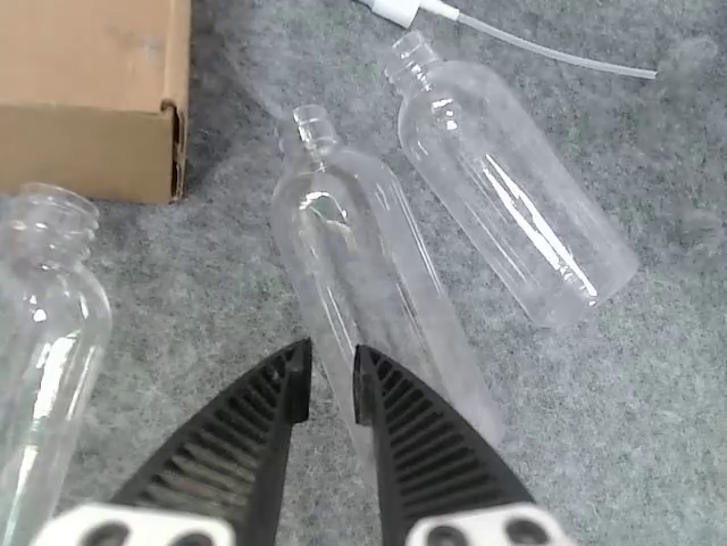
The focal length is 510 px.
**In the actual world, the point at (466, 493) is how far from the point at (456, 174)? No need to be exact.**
14 centimetres.

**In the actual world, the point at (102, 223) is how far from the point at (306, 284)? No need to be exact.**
6 centimetres.

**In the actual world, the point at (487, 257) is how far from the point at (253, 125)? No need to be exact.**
10 centimetres.

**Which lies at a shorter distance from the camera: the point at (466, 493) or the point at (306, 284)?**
The point at (466, 493).

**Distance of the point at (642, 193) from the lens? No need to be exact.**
23 centimetres.

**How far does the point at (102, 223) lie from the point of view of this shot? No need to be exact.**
15 centimetres.

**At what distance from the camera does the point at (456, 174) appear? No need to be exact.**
20 centimetres.

